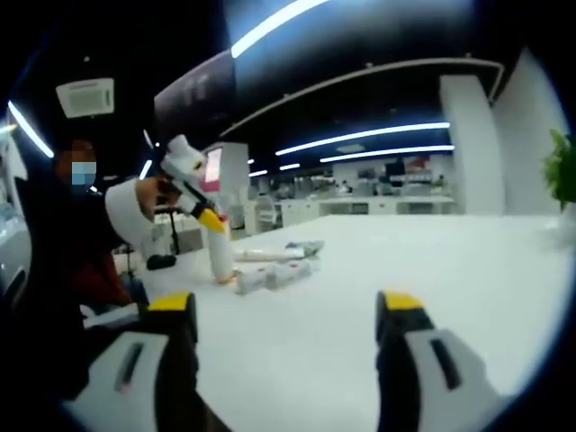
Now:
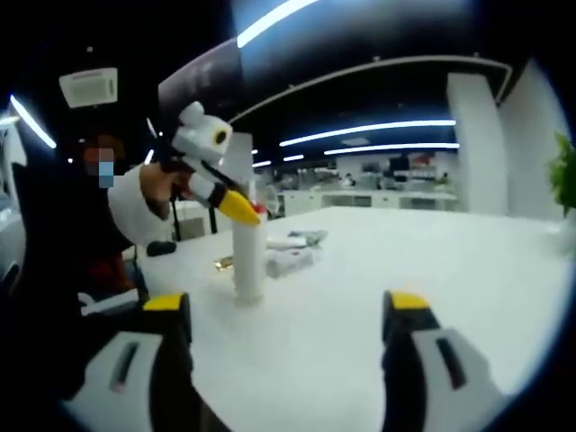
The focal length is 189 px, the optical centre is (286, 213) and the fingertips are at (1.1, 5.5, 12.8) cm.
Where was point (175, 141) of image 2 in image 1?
[163, 164]
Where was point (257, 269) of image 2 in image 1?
[257, 282]
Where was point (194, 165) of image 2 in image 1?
[179, 186]
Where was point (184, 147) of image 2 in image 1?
[170, 170]
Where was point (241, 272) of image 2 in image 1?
[241, 285]
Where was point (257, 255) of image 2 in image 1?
[256, 268]
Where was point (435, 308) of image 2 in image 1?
[429, 309]
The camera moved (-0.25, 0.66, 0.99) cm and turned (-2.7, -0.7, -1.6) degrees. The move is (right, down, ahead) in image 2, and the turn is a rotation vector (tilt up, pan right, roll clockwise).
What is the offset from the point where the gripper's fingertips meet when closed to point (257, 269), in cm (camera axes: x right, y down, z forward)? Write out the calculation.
In image 1: (257, 282)
Lens distortion: small
With the camera's turn undone = (257, 282) rotated by (2.7, 0.7, 1.6) degrees = (258, 271)
Disparity in y = 271 - 269 = 2 px, too small to triangulate
Estimated depth ≈ 24.1 cm
Right of the camera ≈ -3.8 cm
Down from the camera ≈ 7.4 cm
Offset = (right, down, depth) - fingertips = (-3.8, 7.4, 24.1) - (1.1, 5.5, 12.8) = (-4.9, 1.9, 11.3) cm
Would closing now pinch that exact spot? no
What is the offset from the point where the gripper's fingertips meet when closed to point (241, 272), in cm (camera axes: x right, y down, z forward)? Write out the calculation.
In image 1: (241, 285)
Lens distortion: small
With the camera's turn undone = (241, 285) rotated by (2.7, 0.7, 1.6) degrees = (242, 274)
Disparity in y = 274 - 272 = 2 px, too small to triangulate
Estimated depth ≈ 23.8 cm
Right of the camera ≈ -6.0 cm
Down from the camera ≈ 7.8 cm
Offset = (right, down, depth) - fingertips = (-6.0, 7.8, 23.8) - (1.1, 5.5, 12.8) = (-7.1, 2.3, 11.0) cm
Would closing now pinch that exact spot? no
